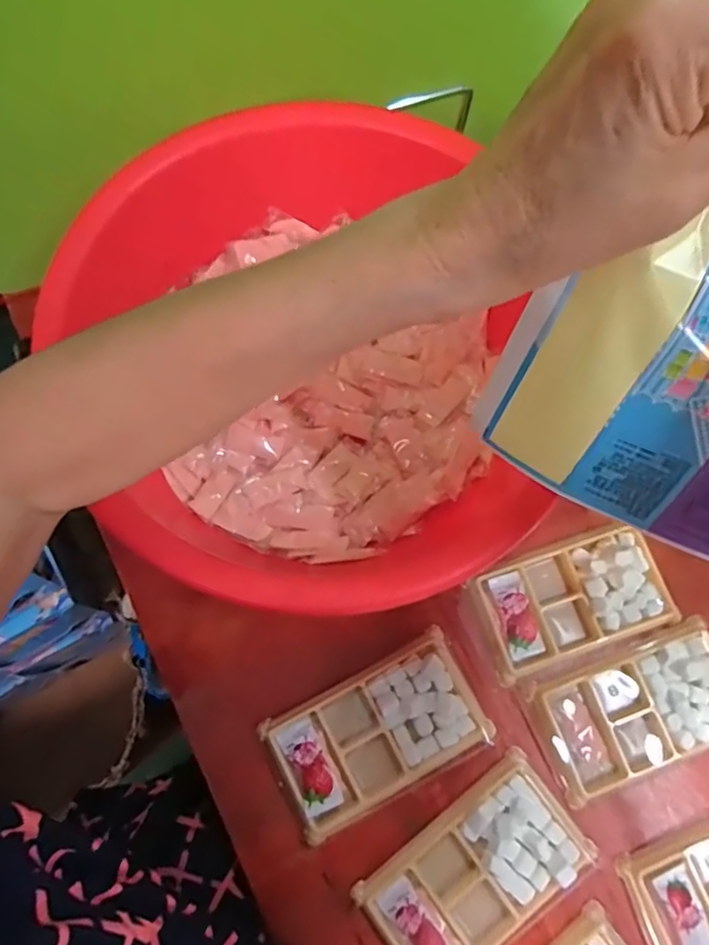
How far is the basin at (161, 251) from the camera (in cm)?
39.2
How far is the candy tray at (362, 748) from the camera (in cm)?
38.8
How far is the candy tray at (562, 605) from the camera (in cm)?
41.5
